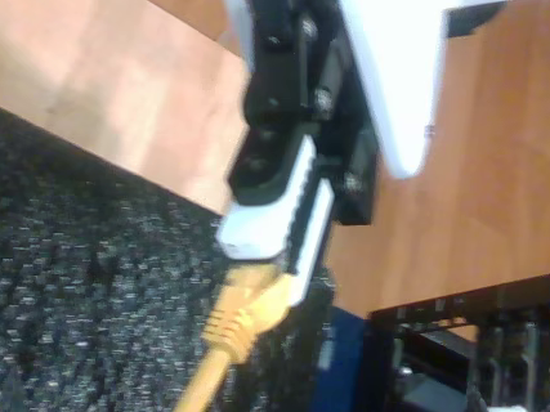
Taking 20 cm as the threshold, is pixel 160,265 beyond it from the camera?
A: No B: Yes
B
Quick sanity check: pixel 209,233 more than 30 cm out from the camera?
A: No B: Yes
B
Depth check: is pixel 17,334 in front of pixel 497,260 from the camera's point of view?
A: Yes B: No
A
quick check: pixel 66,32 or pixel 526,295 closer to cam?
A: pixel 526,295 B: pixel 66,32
A
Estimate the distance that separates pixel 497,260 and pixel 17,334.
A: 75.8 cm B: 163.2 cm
B
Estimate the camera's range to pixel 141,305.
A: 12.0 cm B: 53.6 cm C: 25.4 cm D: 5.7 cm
B
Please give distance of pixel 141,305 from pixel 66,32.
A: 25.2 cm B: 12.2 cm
A
